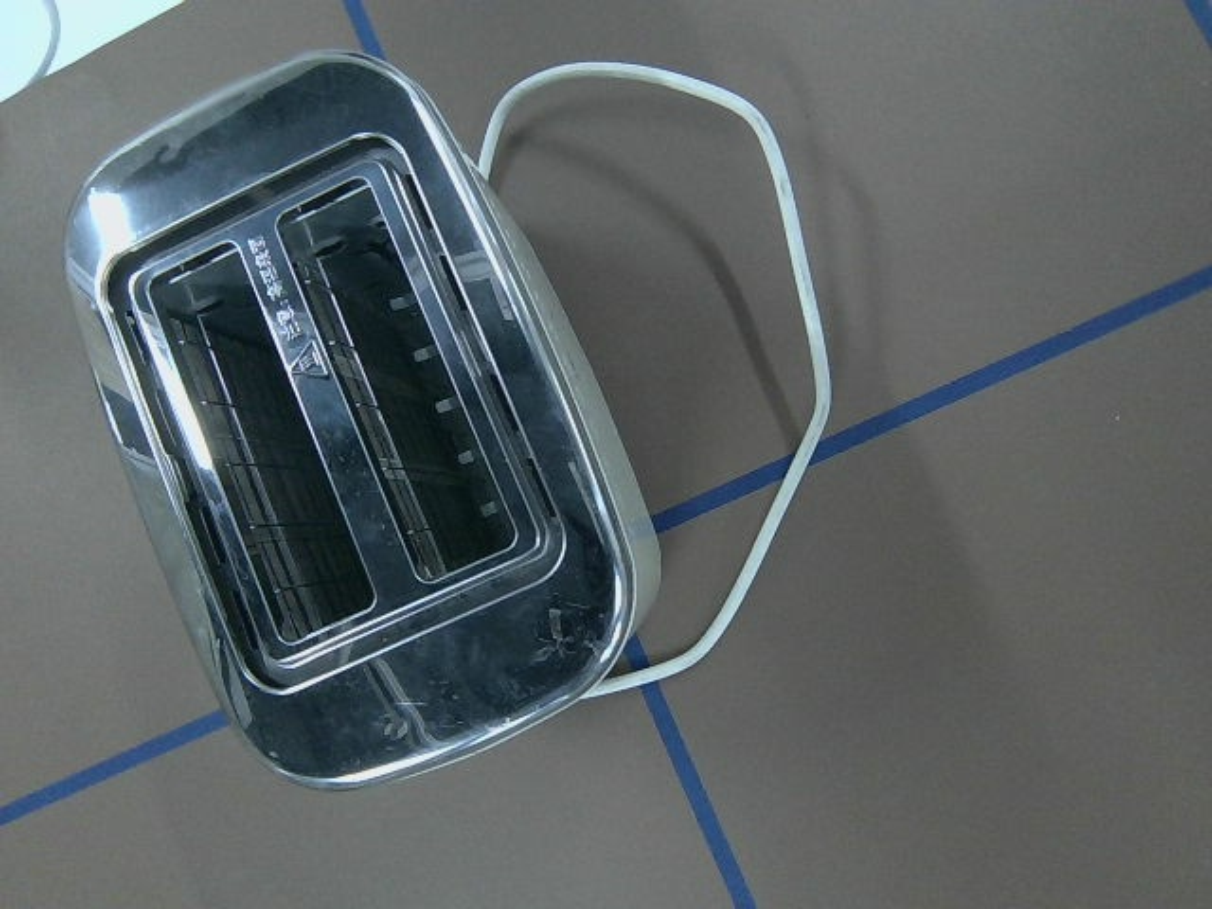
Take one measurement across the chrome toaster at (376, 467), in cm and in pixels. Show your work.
Real size ~ 24.9 cm
Edge pixels: (224, 93), (489, 744)
Size in the image = sqrt((489 - 224)**2 + (744 - 93)**2) = 703 px
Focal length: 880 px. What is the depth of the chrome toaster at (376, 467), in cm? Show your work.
Distance from the camera = focal length * real size / size in the image = 880 * 24.9 / 703 = 31.2 cm
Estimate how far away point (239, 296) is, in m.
0.352
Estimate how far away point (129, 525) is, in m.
0.514
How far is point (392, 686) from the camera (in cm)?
29.5
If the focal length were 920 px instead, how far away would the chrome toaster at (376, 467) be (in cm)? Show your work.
Distance from the camera = focal length * real size / size in the image = 920 * 24.9 / 703 = 32.6 cm
